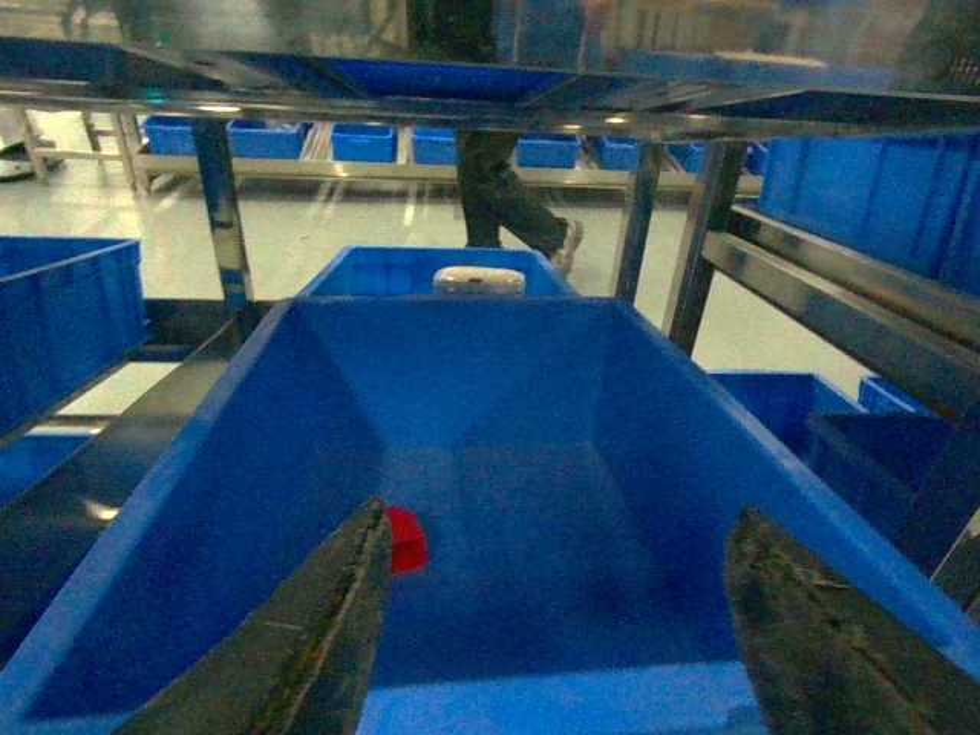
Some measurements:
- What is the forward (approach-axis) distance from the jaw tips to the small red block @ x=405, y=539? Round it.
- ~28 cm
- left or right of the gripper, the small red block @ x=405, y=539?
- left
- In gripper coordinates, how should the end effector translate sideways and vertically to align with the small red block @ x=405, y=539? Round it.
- 9 cm to the left and 28 cm down
